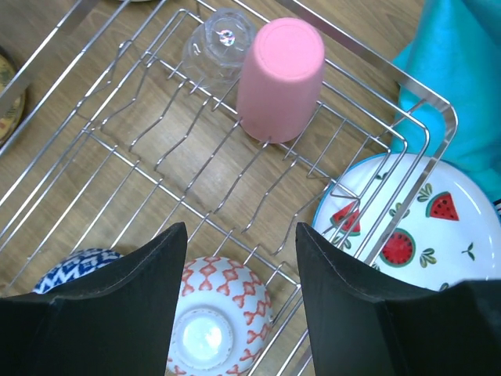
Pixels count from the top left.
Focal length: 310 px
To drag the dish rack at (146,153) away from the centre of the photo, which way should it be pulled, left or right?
left
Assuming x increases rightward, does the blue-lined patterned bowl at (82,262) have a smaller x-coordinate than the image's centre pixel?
yes
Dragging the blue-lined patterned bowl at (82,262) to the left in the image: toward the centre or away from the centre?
away from the centre
